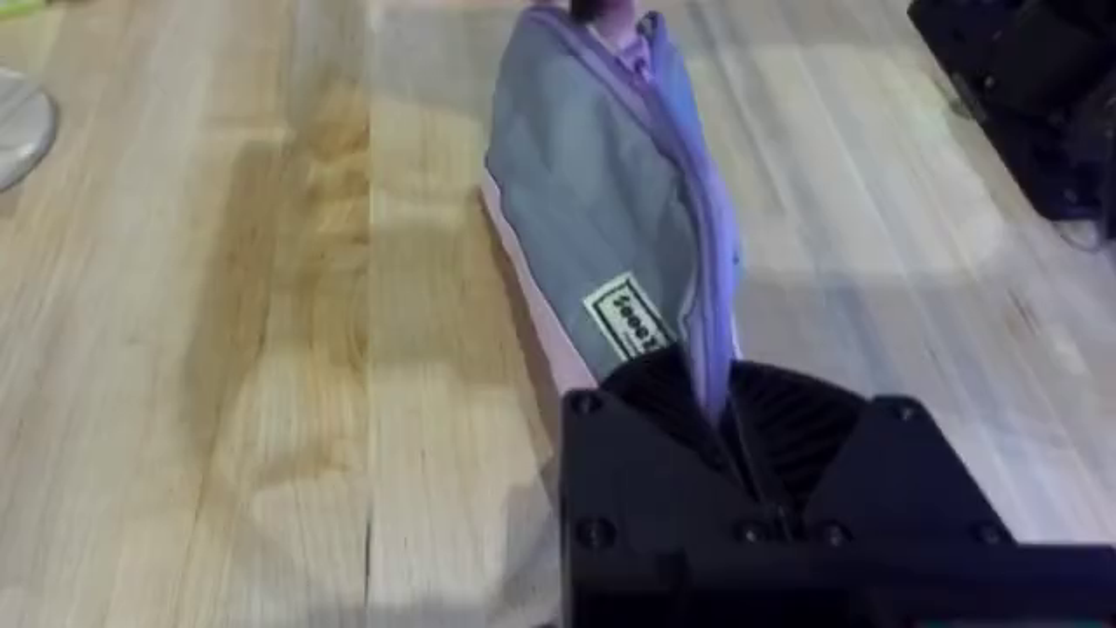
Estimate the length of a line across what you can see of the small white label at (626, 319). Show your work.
True size ~ 1.8 cm
Opposite edges: (603, 336), (650, 303)
Size in the image = sqrt((650 - 603)**2 + (336 - 303)**2) = 57 px
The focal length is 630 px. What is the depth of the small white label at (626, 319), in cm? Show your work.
Depth = focal length * true size / size in the image = 630 * 1.8 / 57 = 19.9 cm
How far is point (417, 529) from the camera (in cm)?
25.3
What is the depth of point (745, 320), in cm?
31.6
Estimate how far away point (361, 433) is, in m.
0.271
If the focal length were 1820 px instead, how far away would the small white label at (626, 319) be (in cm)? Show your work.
Depth = focal length * true size / size in the image = 1820 * 1.8 / 57 = 57.5 cm
